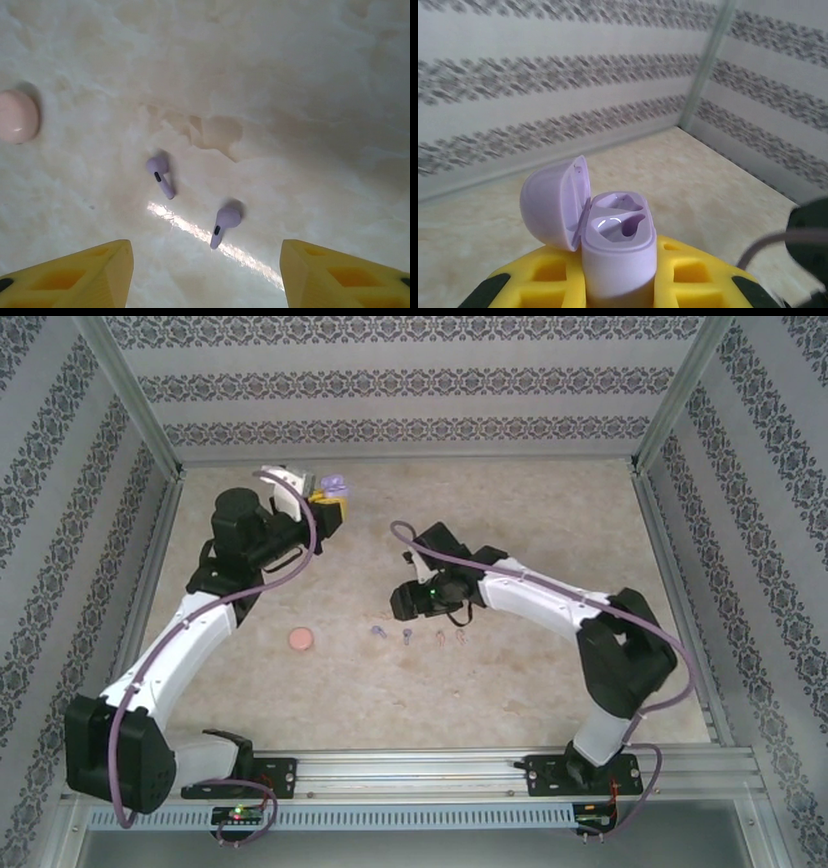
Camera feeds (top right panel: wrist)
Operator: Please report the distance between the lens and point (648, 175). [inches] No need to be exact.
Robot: The depth is 25 inches.
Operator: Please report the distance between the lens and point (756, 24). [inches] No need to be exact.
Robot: The depth is 26 inches.
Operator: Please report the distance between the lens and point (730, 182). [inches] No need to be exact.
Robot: The depth is 26 inches.
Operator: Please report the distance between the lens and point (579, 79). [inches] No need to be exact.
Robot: The depth is 21 inches.
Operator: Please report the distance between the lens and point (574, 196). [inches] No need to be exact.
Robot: The depth is 3 inches.
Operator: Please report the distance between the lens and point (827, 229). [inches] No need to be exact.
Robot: The depth is 6 inches.
